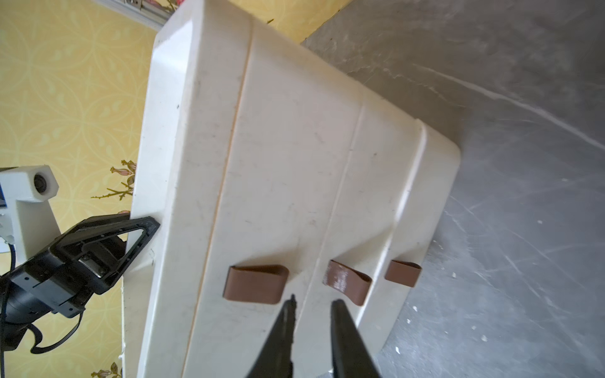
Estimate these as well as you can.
Would you say pixel (291, 193) or pixel (489, 303) is farther from the camera?
1) pixel (489, 303)
2) pixel (291, 193)
1
For the log: distance between pixel (209, 110) and pixel (80, 51)?
1) 0.730m
2) 0.473m
1
How much distance separates the camera from pixel (80, 51)?
1) 0.241m
2) 1.130m
3) 0.522m
3
Camera distance of pixel (406, 361)?
1) 0.494m
2) 0.246m
3) 0.993m
4) 1.995m
2
Tell me the distance from the viewpoint to pixel (142, 260).
1) 0.517m
2) 0.275m
2
